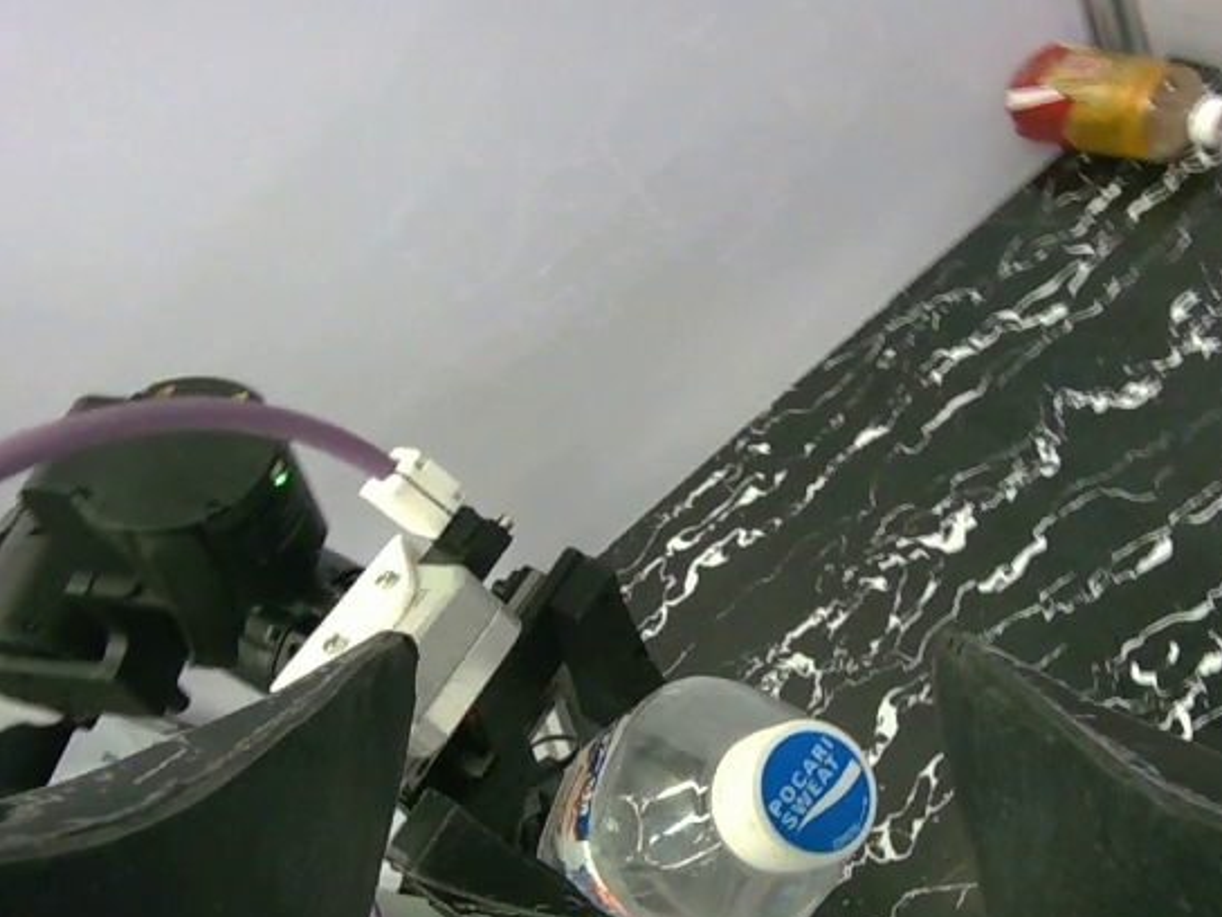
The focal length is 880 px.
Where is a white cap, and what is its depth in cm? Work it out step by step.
Position in the image: (794, 792)
Endpoints: (714, 824), (870, 772)
Span in the image = sqrt((870 - 714)**2 + (824 - 772)**2) = 164 px
True span ~ 3.4 cm
Distance = focal length * true span / span in the image = 880 * 3.4 / 164 = 18.2 cm
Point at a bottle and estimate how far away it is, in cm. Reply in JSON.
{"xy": [708, 821], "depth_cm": 19.5}
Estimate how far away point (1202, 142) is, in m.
0.631
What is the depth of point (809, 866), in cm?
17.9
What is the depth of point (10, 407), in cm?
61.2
